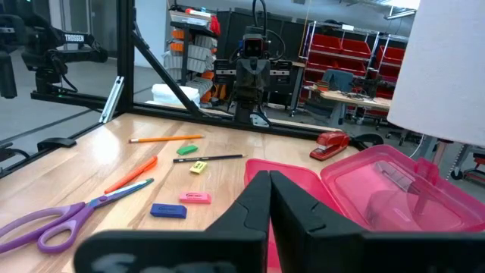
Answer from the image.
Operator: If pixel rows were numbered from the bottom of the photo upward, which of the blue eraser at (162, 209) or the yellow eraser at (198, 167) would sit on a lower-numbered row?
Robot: the blue eraser
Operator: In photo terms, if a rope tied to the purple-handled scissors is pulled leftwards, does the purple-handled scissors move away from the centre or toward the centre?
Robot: away from the centre
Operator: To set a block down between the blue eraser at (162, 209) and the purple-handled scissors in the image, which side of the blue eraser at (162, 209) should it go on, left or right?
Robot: left
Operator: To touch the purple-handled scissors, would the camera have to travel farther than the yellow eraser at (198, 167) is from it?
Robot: no
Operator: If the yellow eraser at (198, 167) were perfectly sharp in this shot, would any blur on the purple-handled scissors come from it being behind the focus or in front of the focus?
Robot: in front of the focus
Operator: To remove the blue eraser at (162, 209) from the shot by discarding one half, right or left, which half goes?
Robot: left
